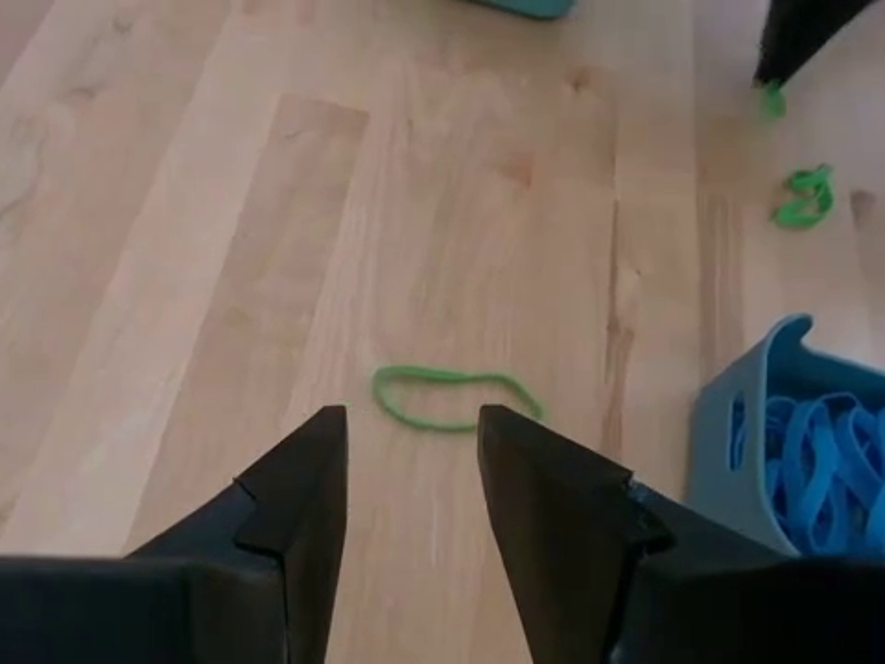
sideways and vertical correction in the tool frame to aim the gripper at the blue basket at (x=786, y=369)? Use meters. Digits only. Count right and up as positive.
+0.175, -0.045
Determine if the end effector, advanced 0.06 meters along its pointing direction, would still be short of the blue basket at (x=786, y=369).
yes
